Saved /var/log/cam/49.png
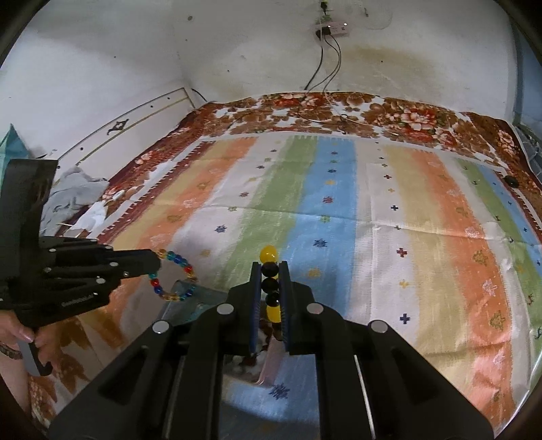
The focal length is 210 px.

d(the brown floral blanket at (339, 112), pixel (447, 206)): 690 mm
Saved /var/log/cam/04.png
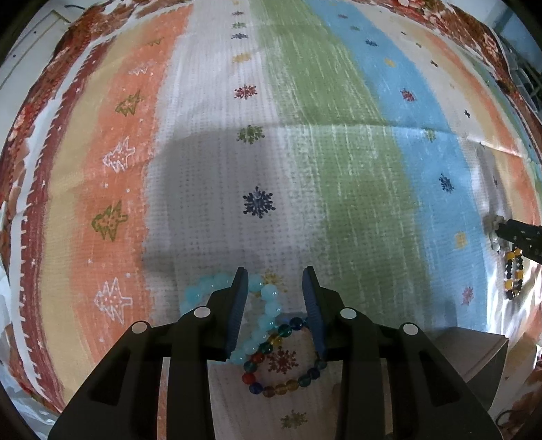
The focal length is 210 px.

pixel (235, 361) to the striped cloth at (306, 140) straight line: 182 mm
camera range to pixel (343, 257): 149 mm
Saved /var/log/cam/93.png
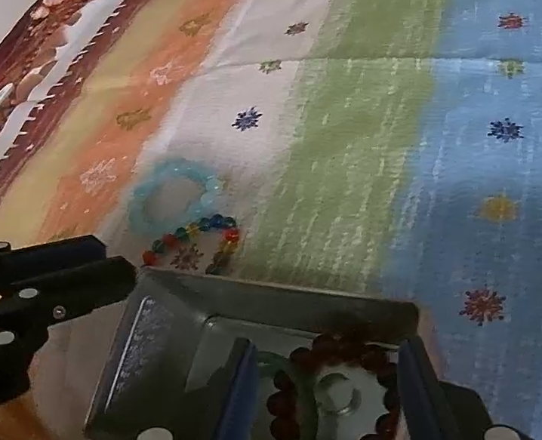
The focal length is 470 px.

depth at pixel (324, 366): 234 mm
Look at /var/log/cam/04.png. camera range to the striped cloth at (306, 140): 168 mm
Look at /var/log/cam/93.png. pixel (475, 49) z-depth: 312 mm
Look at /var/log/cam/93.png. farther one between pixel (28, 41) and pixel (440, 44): Pixel (28, 41)
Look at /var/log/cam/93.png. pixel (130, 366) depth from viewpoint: 222 mm
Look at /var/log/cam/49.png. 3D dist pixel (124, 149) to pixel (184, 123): 395 mm
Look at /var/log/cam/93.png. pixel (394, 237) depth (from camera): 261 mm
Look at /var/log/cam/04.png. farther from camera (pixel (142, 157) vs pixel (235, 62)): Pixel (235, 62)
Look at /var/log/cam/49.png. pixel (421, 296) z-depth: 235 mm
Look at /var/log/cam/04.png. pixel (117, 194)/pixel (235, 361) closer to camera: Pixel (235, 361)
